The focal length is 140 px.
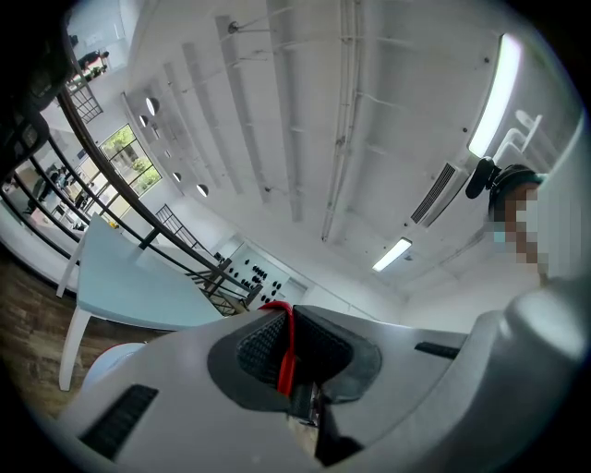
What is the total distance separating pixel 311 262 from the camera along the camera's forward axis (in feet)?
14.300

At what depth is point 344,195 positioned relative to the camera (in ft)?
9.040

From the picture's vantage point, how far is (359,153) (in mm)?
2007

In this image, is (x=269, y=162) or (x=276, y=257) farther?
(x=276, y=257)

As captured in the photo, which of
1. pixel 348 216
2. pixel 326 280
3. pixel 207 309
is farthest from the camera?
pixel 326 280

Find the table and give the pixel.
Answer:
(121, 286)

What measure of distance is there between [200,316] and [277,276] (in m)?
5.393

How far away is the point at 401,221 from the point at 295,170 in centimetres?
277.7

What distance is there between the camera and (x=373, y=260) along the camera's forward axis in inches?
149.19

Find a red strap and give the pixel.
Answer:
(286,373)

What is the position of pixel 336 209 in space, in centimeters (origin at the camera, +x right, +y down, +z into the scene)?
(99.7, -65.7, 318.9)

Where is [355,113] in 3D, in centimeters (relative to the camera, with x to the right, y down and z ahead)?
(88.2, -177.9, 151.4)

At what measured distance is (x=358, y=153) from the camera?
78.59 inches

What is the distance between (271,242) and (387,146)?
4.188 m

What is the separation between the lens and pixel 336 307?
3.696 m

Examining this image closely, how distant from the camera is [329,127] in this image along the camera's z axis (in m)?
2.140

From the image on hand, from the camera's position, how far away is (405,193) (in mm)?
2030

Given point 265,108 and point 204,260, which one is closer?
point 204,260

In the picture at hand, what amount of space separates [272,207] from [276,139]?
2.955 m
